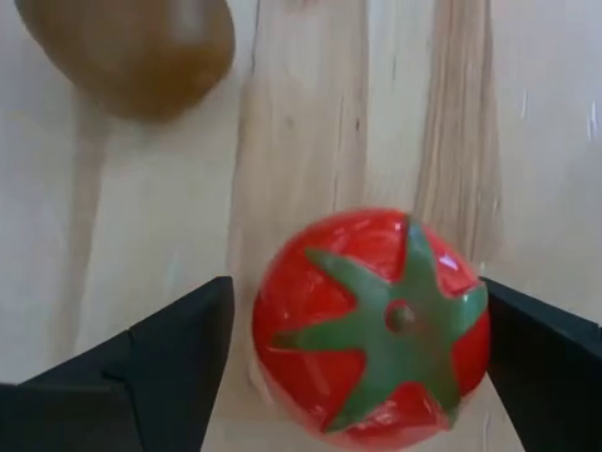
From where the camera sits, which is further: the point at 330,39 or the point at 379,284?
the point at 330,39

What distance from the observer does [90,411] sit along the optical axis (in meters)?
0.05

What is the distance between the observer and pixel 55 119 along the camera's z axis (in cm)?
14.8

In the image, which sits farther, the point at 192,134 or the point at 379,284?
the point at 192,134

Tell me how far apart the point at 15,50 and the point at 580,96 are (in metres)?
0.20

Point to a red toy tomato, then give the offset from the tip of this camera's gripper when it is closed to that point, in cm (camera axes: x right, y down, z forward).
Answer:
[369, 328], offset (-0.3, 0.2, -2.8)

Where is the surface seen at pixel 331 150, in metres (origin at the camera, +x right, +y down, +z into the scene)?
(0.011, -0.026, 0.138)

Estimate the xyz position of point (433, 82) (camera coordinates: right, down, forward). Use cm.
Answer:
(4.7, -5.1, 14.2)

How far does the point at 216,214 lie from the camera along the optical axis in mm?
136

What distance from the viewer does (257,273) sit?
131 mm

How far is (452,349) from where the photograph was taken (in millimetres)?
80

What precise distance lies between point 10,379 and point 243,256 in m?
0.08

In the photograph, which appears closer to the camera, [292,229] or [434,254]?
[434,254]

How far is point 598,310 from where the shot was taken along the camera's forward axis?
121 millimetres

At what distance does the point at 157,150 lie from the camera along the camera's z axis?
143 mm

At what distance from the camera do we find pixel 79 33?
0.12 m

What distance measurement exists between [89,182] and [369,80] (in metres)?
0.10

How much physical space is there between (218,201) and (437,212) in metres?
0.07
